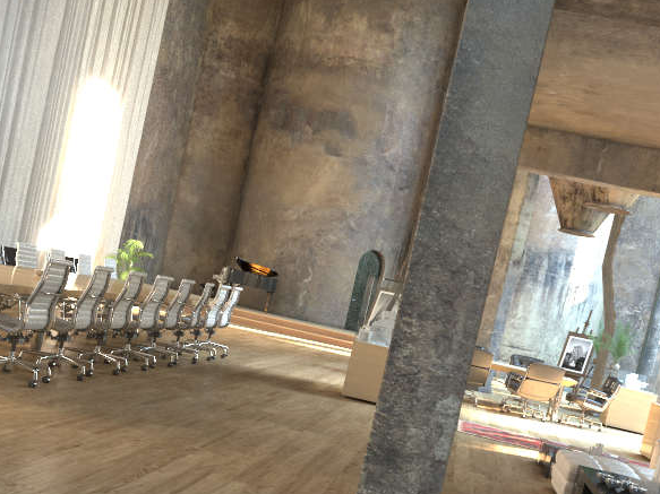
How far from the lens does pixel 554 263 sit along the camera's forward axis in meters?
26.1

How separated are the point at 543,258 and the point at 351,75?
7.00 m

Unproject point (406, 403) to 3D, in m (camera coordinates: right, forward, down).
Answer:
(0.42, 5.31, 0.84)

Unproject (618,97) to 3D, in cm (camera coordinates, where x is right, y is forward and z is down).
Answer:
(301, 1067, -153)

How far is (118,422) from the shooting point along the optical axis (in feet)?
22.9

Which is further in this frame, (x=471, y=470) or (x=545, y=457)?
(x=545, y=457)

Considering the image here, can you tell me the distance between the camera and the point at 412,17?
27.4m

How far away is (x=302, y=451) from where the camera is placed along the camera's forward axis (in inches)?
293

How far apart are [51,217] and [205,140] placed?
29.1ft

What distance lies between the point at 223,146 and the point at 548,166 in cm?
1653

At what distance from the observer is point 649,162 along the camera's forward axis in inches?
502

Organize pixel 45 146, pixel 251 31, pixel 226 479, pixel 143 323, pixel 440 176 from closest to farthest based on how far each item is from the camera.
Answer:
pixel 440 176
pixel 226 479
pixel 143 323
pixel 45 146
pixel 251 31

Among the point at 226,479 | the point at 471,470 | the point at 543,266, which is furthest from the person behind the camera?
the point at 543,266

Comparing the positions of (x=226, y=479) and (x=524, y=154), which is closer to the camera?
(x=226, y=479)

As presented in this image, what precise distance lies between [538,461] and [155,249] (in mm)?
18648

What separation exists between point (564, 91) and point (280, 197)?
55.3ft

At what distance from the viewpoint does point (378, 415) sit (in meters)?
5.33

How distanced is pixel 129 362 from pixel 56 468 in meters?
5.78

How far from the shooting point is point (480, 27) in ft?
17.8

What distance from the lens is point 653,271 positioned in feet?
61.9

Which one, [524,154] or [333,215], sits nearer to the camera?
[524,154]

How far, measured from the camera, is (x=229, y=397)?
973 cm

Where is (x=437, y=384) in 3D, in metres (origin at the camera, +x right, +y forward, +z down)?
(0.58, 5.30, 0.74)
